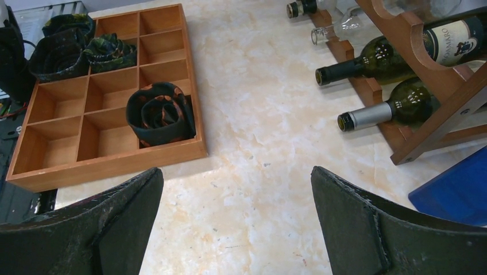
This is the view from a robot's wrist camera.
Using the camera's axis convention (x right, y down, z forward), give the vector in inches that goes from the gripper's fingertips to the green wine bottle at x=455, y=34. (12.7, -7.0, 8.6)
